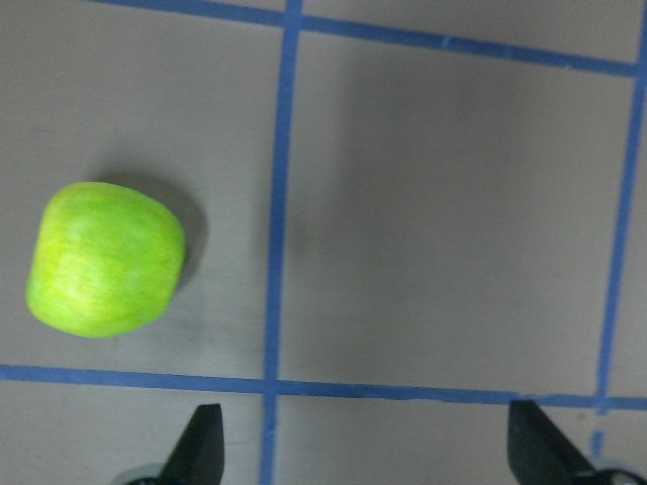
the green apple approach depth from the gripper tips (cm)	7.2
the green apple horizontal side vs hand	left
Wrist image vertical direction from the gripper's centerline for the green apple	up
